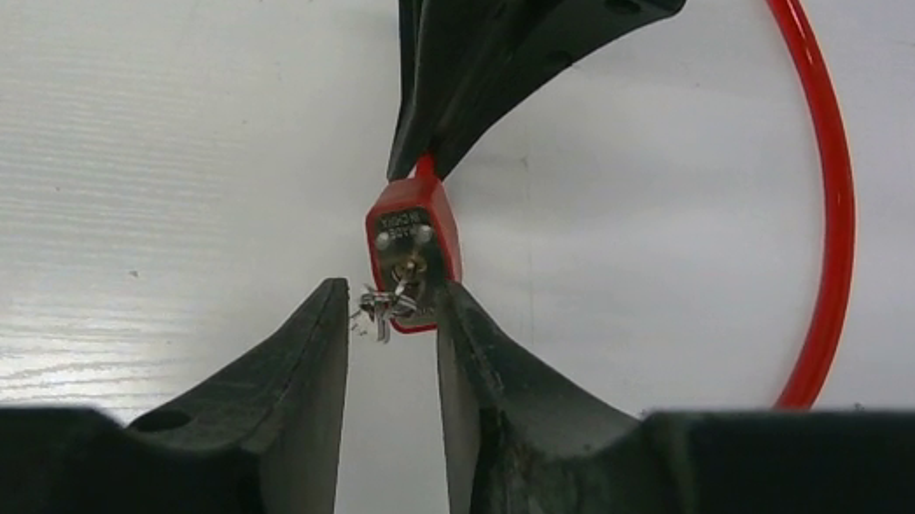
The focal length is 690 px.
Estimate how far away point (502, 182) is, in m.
0.321
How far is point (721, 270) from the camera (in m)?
0.343
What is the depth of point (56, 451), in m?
0.033
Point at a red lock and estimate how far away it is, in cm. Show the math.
Position in the image: (410, 222)
Endpoints: (403, 181), (427, 329)
Apparent size = √((427 - 403)² + (329 - 181)²) = 150 px
Actual size ≈ 3.9 cm
Depth = focal length × actual size / apparent size = 690 × 3.9 / 150 = 17.9 cm
